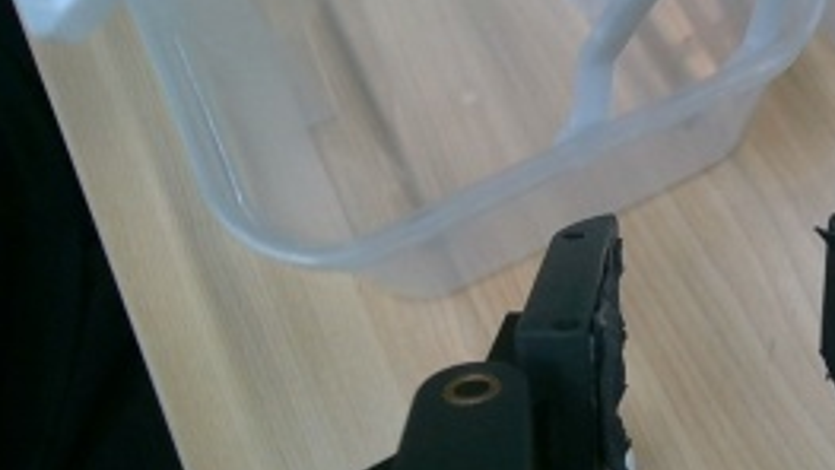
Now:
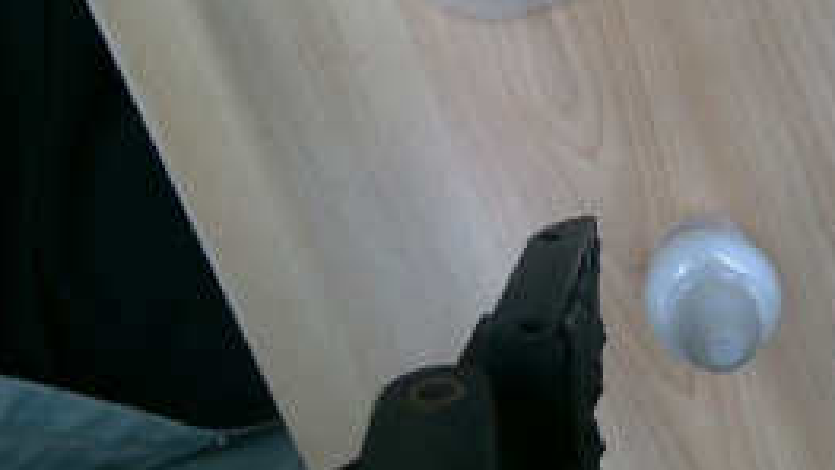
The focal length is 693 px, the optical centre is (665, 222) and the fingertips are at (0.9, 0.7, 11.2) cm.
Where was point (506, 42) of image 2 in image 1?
[438, 314]
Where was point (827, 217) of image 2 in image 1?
[679, 409]
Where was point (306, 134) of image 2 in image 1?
[287, 397]
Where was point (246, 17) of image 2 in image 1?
[251, 318]
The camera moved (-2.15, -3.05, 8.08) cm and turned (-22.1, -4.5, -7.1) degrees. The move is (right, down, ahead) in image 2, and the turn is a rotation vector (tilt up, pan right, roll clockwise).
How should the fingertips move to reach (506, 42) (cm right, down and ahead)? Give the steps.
Same point in image 1: (438, 314)
Lens distortion: small
Without the rotation = (438, 314) rotated by (22.1, 4.5, 7.1) degrees = (498, 18)
Parallax in y = 18 - 42 = -24 px
Pixels from centre = 18 - 222 = -204 px
Depth = (focal length * move down - pixels from centre * move ahead) / parallax = (693 * (-3.05) - (-204) * 8.08) / (-24) = (-2113.65 - (-1648.32)) / (-24) = -465.33 / (-24) = 19.4 cm
Right of the camera = (x - centre x) * depth / focal length = (506 - 665) * 19.4 / 693 = -4.5 cm
Down from the camera = (y - centre y) * depth / focal length = (42 - 222) * 19.4 / 693 = -5.0 cm
Offset = (right, down, depth) - fingertips = (-4.5, -5.0, 19.4) - (0.9, 0.7, 11.2) = (-5.4, -5.7, 8.2) cm
Would closing now pinch that exact spot? no
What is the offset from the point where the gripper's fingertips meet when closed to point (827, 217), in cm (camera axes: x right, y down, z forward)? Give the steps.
Same point in image 1: (679, 409)
Lens distortion: small
Without the rotation = (679, 409) rotated by (22.1, 4.5, 7.1) degrees = (727, 141)
Parallax in x = 727 - 827 = -100 px
Pixels from centre = 727 - 665 = 62 px
Depth = (focal length * move right - pixels from centre * move ahead) / parallax = (693 * (-2.15) - 62 * 8.08) / (-100) = (-1489.95 - 500.96) / (-100) = -1990.91 / (-100) = 19.9 cm
Right of the camera = (x - centre x) * depth / focal length = (827 - 665) * 19.9 / 693 = 4.7 cm
Down from the camera = (y - centre y) * depth / focal length = (217 - 222) * 19.9 / 693 = -0.1 cm
Offset = (right, down, depth) - fingertips = (4.7, -0.1, 19.9) - (0.9, 0.7, 11.2) = (3.8, -0.8, 8.7) cm
Would closing now pinch that exact spot? no
